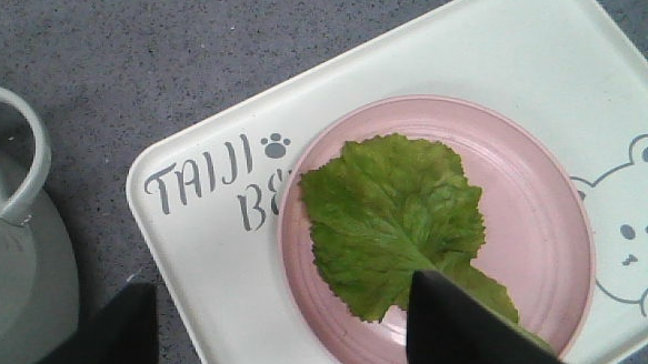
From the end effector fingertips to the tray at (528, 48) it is 37.4 cm.
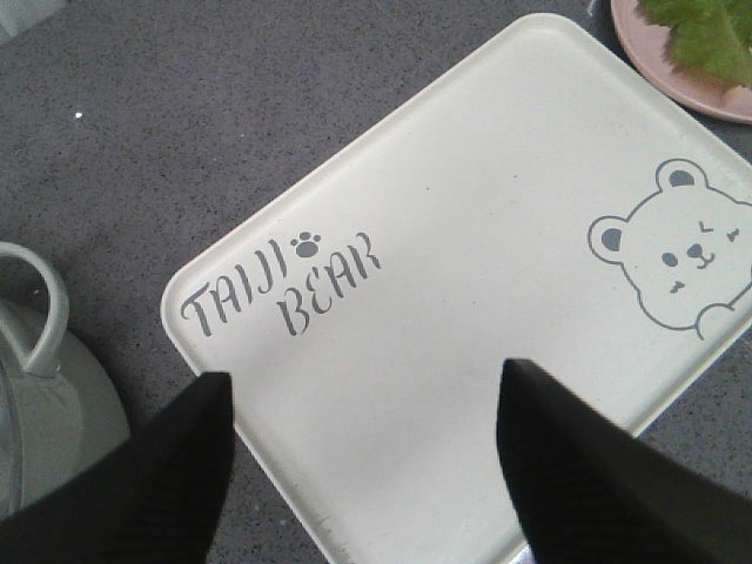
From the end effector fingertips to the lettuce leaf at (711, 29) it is 44.8 cm.
